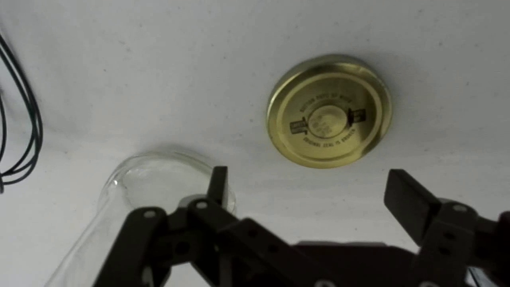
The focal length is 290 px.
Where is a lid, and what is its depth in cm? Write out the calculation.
Position in the image: (328, 115)
Opposite edges: (281, 154), (373, 71)
Size in pixels = √((373 - 281)² + (154 - 71)²) = 124 px
Actual size ≈ 6.7 cm
Distance = focal length × actual size / size in pixels = 290 × 6.7 / 124 = 15.7 cm
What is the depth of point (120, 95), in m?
0.166
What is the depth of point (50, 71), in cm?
15.9
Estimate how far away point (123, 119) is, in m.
0.175
